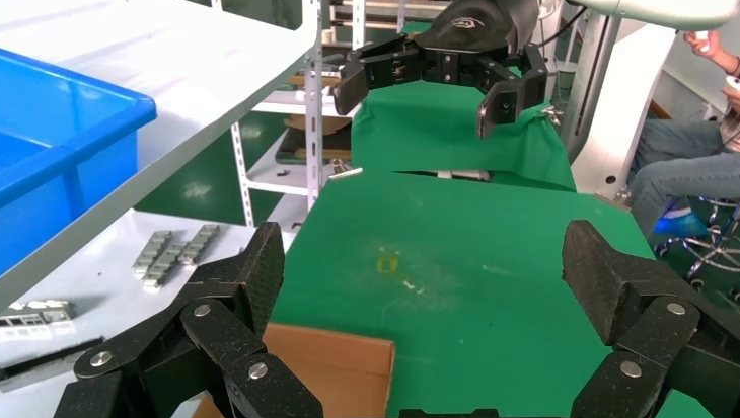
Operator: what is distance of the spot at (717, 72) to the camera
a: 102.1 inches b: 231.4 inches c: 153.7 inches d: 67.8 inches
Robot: a
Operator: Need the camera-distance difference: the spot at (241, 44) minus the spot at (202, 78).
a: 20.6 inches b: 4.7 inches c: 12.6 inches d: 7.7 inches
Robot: b
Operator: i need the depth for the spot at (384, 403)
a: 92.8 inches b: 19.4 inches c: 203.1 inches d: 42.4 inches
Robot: b
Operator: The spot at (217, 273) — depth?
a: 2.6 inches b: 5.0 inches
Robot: b
